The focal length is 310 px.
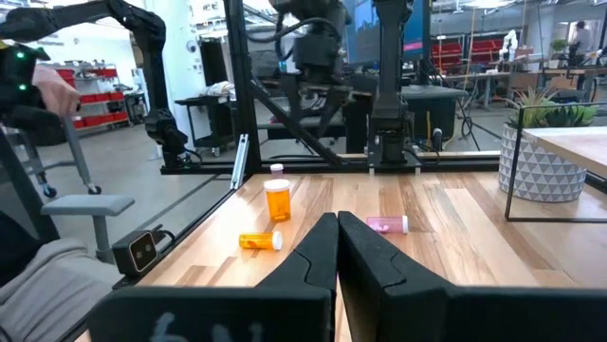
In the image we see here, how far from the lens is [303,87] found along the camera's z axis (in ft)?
1.500

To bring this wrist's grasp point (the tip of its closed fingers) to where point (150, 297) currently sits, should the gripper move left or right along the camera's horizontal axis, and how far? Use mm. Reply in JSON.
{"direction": "left", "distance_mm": 28}

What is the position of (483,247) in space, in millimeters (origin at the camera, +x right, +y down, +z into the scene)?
(243, 107, 430)

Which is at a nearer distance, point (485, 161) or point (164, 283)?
point (164, 283)

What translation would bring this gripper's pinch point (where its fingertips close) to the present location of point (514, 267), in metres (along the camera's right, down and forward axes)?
(0.246, 0.102, 0.274)

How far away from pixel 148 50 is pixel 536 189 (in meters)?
0.948

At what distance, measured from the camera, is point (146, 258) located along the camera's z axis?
1.395 ft

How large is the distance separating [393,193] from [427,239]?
184 mm

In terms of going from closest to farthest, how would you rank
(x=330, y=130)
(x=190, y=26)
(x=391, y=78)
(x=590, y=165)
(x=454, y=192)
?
(x=590, y=165) < (x=454, y=192) < (x=391, y=78) < (x=330, y=130) < (x=190, y=26)

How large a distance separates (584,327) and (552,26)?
18.739ft

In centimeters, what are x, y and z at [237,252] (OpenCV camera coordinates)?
(-10.9, 12.2, 46.6)

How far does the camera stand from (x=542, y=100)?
0.547 m

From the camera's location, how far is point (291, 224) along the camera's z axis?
1.765 ft

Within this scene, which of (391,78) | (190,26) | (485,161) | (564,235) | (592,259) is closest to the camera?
(592,259)

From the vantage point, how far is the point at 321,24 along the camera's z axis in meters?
0.438

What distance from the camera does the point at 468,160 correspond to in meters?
0.773

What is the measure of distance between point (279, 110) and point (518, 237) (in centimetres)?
56.3

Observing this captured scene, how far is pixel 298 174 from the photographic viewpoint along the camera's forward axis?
81.1 centimetres

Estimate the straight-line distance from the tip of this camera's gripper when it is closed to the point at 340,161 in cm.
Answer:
69.4

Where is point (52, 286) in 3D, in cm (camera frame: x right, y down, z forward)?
(-36.8, 16.5, 43.7)

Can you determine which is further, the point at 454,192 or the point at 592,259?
the point at 454,192

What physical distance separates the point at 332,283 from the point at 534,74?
564.6cm

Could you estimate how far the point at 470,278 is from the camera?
0.371m

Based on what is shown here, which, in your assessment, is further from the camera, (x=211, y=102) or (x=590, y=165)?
(x=211, y=102)

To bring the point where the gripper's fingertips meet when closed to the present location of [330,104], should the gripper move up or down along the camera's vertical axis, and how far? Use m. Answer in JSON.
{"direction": "up", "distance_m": 0.118}

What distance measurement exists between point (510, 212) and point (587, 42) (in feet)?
17.615

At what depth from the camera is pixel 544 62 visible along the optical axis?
14.326 feet
